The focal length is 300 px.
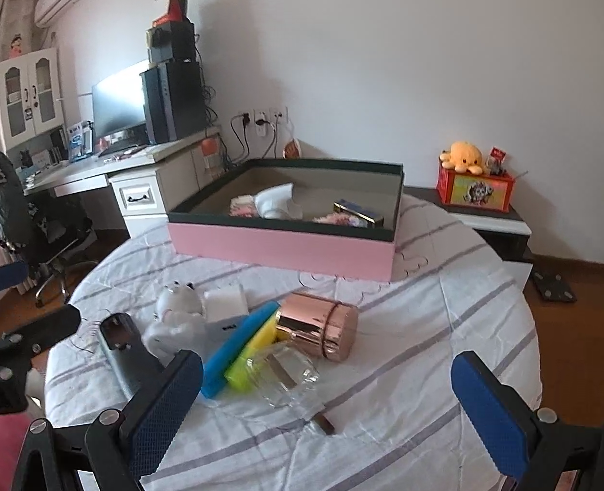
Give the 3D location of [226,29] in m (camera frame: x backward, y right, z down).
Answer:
(-1.164, -0.393, -1.082)

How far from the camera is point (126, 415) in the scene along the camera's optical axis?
0.201ft

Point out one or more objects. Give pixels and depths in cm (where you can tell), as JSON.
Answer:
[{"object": "white cube-shaped adapter", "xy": [227, 301], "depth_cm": 26.0}, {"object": "orange plush octopus", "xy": [463, 156], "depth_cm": 105.8}, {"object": "rose-gold cylinder", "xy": [321, 330], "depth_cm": 20.1}, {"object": "clear glass bottle", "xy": [287, 376]}]

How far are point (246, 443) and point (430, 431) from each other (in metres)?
0.121

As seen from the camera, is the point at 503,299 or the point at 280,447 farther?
the point at 503,299

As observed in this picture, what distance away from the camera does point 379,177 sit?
0.472 metres

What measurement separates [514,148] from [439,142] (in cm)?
39.4

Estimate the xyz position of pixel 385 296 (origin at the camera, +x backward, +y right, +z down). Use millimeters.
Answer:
(-273, 80, 48)

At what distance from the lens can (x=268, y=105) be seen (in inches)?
52.76

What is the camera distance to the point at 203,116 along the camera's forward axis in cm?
133.9

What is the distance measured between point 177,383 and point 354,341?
6.71 inches

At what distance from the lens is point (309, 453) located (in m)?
0.152

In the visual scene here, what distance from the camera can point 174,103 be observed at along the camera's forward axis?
1.114 metres

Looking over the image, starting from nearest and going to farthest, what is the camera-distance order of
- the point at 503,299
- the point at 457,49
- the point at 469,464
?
the point at 469,464 < the point at 503,299 < the point at 457,49

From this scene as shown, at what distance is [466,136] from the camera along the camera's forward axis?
46.15 inches

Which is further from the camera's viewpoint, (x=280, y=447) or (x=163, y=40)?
(x=163, y=40)

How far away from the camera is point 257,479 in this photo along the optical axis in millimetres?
137

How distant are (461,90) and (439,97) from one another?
0.116 meters
